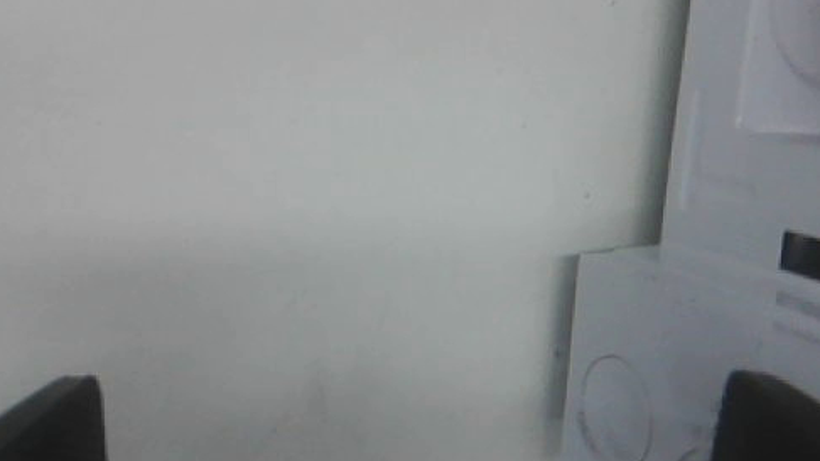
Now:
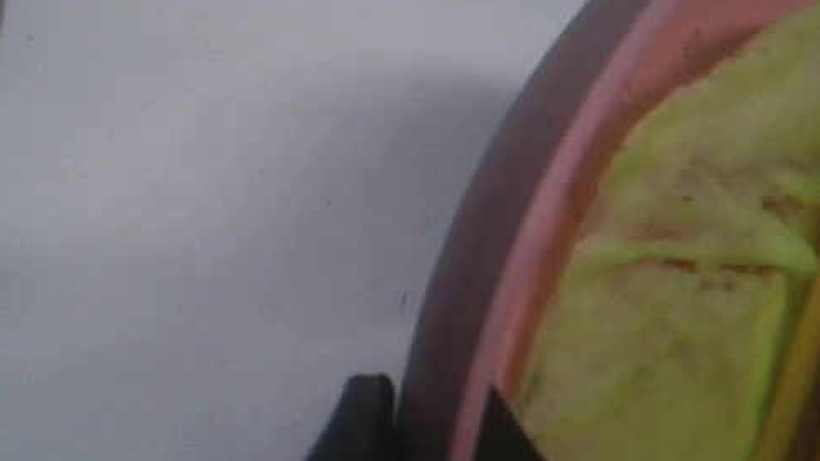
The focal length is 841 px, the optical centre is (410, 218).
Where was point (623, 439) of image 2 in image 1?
out of view
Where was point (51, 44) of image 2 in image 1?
out of view
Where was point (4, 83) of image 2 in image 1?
out of view
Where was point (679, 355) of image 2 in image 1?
out of view
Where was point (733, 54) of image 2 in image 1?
out of view
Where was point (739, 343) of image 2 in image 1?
out of view
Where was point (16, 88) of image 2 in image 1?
out of view
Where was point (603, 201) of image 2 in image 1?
out of view
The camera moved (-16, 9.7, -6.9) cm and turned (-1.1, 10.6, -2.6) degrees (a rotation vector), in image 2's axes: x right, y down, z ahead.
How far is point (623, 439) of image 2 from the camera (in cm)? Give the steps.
In image 1: out of view, so can't triangulate
Depth by eye ≈ 13.0 cm
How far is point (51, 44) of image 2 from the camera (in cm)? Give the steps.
In image 1: out of view, so can't triangulate
Depth by eye ≈ 22.7 cm
